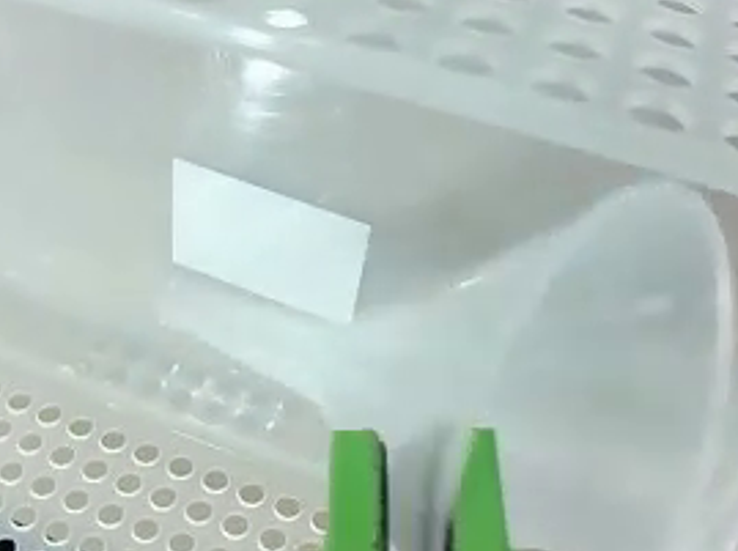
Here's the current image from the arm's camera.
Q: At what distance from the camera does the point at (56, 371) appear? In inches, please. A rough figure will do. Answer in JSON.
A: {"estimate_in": 12}
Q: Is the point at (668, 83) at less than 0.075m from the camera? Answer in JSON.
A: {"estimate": false}
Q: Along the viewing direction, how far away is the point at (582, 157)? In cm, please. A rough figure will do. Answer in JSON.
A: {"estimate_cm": 20}
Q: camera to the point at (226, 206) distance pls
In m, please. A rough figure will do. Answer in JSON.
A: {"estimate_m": 0.24}
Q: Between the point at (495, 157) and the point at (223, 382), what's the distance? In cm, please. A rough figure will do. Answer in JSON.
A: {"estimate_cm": 12}
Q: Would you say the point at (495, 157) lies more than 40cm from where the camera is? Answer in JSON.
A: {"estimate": false}
